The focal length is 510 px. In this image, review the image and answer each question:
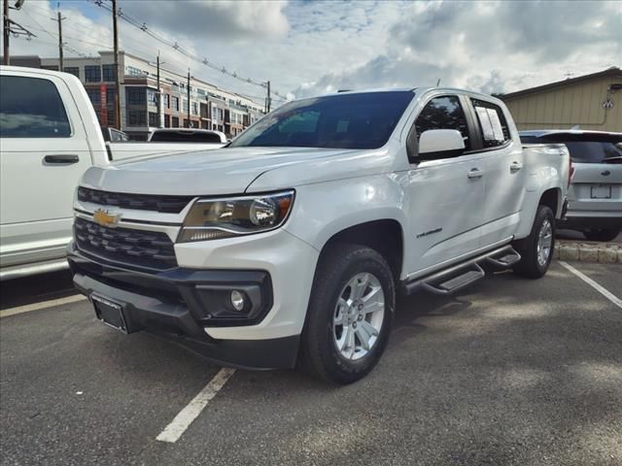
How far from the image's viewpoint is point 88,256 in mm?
3066

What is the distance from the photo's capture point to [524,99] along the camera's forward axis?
1855 cm

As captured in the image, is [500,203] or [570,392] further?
[500,203]

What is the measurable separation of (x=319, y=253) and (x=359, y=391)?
3.01 ft

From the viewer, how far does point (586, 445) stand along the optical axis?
245cm

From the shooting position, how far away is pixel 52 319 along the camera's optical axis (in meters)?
4.28

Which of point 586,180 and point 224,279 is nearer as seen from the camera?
point 224,279

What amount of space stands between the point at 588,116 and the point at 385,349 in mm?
17749

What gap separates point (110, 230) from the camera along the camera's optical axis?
288 centimetres

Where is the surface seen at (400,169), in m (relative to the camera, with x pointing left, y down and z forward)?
(-0.57, -0.40, 3.24)

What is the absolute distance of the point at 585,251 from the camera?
21.4 ft

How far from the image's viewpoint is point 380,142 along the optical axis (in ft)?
10.9

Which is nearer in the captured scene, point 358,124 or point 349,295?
point 349,295

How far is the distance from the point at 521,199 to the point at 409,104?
6.35ft

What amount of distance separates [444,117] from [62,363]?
327 cm

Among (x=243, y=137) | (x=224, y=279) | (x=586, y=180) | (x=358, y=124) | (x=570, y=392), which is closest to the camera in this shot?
(x=224, y=279)

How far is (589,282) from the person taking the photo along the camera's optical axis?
5.52 meters

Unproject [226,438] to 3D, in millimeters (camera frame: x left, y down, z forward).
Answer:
(415, 1015, 2531)

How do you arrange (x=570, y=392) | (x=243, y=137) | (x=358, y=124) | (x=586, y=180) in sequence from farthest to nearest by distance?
(x=586, y=180) → (x=243, y=137) → (x=358, y=124) → (x=570, y=392)

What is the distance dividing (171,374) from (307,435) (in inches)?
43.5

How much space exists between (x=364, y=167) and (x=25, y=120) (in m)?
3.18

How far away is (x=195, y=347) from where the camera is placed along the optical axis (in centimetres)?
267

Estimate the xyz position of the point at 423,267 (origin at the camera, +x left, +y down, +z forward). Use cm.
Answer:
(-79, 24, 360)
